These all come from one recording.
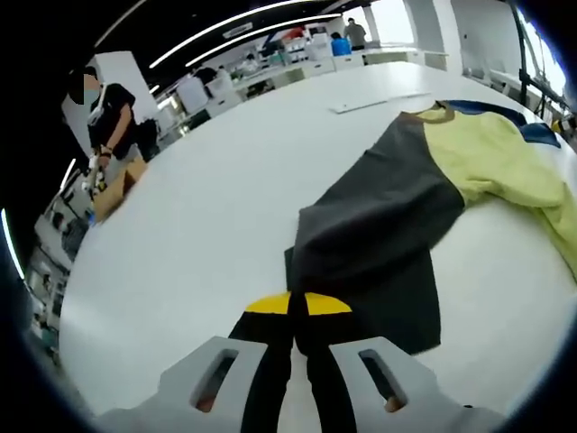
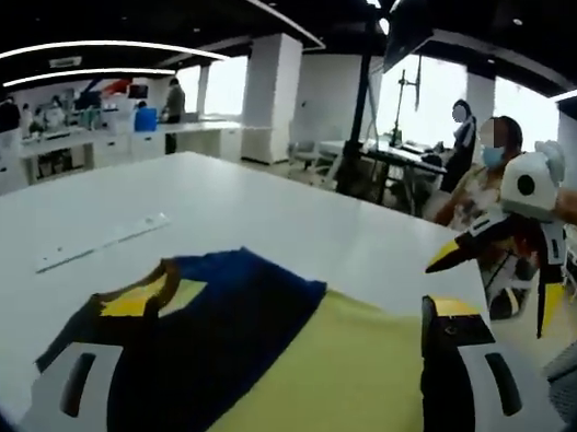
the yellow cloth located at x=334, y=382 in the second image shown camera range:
0.172 metres
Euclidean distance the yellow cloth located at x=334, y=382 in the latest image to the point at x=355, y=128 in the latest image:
0.805 metres
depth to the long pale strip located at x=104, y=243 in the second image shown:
0.304 metres
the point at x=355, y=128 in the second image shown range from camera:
0.790 metres
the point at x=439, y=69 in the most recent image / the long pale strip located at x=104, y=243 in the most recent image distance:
4.920 metres
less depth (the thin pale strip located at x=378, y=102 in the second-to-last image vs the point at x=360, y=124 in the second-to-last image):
the point at x=360, y=124 in the second-to-last image
